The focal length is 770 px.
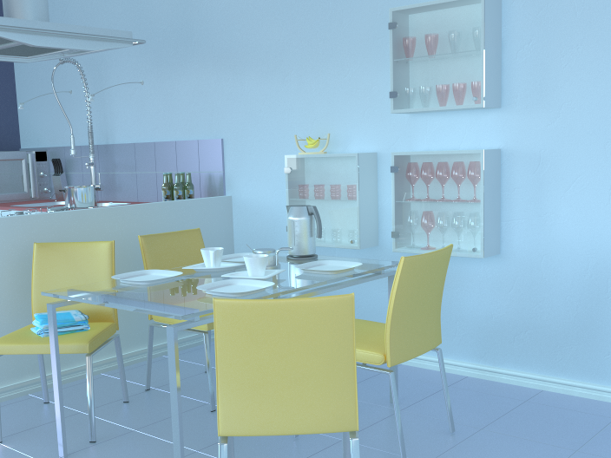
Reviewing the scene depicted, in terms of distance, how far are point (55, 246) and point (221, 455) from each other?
62.3 inches

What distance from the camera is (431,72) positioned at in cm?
330

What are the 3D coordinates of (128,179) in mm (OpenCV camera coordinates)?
(-1130, -313, 4917)

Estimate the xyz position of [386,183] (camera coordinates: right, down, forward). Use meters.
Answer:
(0.39, -0.22, 3.69)

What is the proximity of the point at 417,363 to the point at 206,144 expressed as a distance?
5.73 ft

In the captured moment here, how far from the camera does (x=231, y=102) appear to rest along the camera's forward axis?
4287 millimetres

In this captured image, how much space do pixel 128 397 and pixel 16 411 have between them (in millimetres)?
464

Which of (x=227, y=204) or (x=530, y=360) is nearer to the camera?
(x=530, y=360)

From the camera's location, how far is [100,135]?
509cm

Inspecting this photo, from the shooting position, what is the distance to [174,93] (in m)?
4.58

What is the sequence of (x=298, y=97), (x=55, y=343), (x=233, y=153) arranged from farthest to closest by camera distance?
(x=233, y=153)
(x=298, y=97)
(x=55, y=343)

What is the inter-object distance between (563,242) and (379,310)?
99cm

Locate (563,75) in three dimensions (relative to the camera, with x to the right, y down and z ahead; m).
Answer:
(1.02, -0.61, 3.11)

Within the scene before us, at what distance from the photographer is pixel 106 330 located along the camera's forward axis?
299cm

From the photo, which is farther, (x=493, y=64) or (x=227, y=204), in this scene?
(x=227, y=204)

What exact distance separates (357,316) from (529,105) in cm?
134

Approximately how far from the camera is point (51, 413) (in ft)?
10.3

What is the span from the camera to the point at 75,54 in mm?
4080

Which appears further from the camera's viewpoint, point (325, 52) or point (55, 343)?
point (325, 52)

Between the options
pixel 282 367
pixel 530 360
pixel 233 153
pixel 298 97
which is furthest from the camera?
pixel 233 153

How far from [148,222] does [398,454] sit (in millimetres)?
1886

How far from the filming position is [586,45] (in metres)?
3.04

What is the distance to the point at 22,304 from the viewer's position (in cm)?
338
